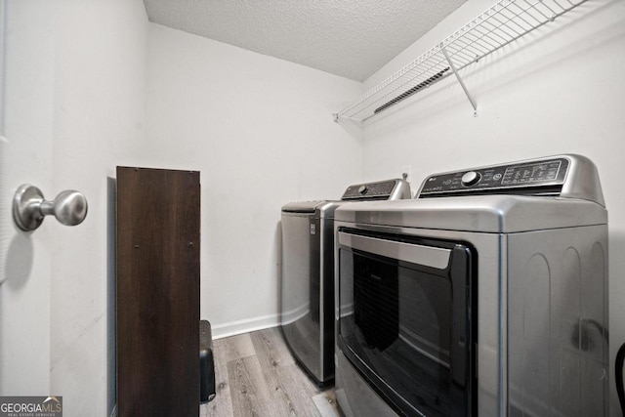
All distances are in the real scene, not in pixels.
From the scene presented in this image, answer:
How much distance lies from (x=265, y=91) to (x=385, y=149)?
1123 millimetres

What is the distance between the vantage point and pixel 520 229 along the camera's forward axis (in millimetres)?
522

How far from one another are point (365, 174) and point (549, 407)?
1883 mm

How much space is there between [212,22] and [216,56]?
22 cm

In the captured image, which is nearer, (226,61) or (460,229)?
(460,229)

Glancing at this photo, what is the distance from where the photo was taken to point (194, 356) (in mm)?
1070

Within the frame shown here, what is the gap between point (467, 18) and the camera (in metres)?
1.37

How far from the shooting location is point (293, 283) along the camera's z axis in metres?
1.57

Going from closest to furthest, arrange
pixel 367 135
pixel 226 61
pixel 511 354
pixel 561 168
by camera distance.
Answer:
pixel 511 354 < pixel 561 168 < pixel 226 61 < pixel 367 135

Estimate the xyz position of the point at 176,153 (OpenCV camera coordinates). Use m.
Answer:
(-0.96, -0.38, 1.64)

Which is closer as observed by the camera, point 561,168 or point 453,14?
point 561,168

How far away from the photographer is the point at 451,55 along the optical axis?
140 centimetres

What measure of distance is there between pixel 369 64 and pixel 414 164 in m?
1.00

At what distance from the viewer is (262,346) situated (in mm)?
1659

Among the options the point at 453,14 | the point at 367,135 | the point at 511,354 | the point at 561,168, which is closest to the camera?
the point at 511,354

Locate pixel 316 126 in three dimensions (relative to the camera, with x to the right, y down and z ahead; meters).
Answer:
(0.04, -0.75, 2.12)

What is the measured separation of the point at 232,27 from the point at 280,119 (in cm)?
68

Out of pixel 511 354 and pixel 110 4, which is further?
pixel 110 4

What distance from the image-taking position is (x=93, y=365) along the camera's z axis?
83 cm

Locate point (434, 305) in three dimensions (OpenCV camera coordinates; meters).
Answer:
(0.34, 0.27, 0.65)

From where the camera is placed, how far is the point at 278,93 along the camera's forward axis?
6.47 feet

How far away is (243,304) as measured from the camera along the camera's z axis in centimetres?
184

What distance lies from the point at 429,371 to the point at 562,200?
0.60m
